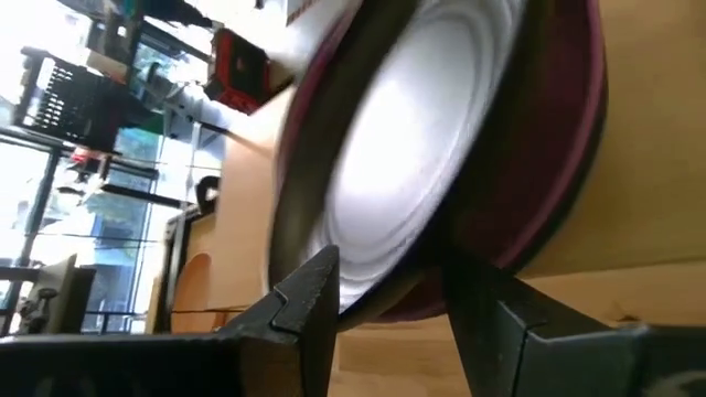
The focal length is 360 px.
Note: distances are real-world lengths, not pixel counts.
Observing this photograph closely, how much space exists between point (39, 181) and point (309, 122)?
12.233 ft

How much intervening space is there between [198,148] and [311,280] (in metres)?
3.65

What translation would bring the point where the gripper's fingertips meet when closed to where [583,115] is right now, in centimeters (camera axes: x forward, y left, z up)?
(0.8, -6.3, 4.6)

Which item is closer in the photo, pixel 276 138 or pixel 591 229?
pixel 591 229

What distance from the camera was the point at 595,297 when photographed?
10.35 inches

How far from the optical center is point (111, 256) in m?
3.16

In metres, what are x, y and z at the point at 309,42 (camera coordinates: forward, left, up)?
(2.390, 0.338, 1.051)

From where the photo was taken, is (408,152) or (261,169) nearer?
(408,152)

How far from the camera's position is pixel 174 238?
0.80 m

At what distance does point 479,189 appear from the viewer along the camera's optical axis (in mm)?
103

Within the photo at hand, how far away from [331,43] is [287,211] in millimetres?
115

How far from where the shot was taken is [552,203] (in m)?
0.12

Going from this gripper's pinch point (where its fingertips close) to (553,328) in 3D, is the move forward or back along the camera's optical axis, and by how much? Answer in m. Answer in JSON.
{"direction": "back", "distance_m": 0.050}

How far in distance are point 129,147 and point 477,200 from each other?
400.8cm

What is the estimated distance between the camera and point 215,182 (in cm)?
74.3

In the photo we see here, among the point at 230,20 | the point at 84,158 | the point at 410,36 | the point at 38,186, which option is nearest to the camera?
the point at 410,36

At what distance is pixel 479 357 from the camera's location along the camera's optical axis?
7.9 centimetres

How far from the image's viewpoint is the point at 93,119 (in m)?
2.08

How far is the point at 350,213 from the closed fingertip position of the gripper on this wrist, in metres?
0.09

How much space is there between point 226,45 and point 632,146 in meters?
2.71

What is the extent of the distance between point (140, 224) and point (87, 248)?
450 mm

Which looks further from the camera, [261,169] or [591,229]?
[261,169]

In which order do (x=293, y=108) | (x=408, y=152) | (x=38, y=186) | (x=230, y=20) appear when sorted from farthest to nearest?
(x=230, y=20)
(x=38, y=186)
(x=293, y=108)
(x=408, y=152)

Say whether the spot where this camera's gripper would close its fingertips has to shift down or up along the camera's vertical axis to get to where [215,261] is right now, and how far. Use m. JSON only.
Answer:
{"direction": "down", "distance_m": 0.045}

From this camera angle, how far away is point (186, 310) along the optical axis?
2.269ft

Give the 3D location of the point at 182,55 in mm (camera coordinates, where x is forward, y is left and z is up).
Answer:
(3590, 1796, 1453)

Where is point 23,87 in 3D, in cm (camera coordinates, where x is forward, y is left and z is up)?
(186.5, 177.3, 58.7)
